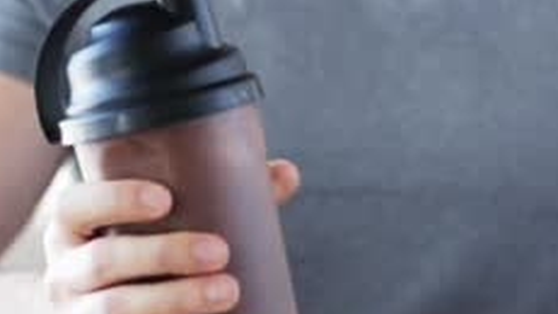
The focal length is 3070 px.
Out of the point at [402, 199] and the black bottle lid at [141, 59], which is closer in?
the black bottle lid at [141, 59]
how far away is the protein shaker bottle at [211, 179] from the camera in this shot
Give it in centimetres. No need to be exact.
The protein shaker bottle at [211, 179] sits about 144 centimetres away.
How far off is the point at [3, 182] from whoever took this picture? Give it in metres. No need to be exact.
That's 1.99 metres.
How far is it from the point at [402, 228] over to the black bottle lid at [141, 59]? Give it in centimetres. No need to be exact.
69 centimetres or so.
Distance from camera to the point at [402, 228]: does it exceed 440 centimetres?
no
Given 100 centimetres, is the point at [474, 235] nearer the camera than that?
no
